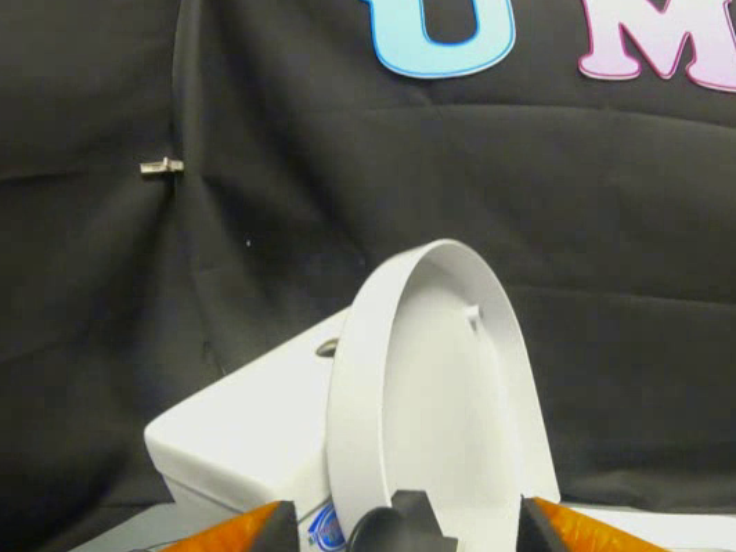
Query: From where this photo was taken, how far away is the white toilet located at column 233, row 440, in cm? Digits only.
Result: 20.6
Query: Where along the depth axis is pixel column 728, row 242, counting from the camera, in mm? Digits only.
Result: 629
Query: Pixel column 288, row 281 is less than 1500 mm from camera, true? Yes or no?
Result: yes
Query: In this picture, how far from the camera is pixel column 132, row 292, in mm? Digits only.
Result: 950
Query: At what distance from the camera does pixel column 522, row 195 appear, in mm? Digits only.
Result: 772
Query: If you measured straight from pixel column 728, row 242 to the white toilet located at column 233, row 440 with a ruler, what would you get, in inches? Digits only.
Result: 33.4
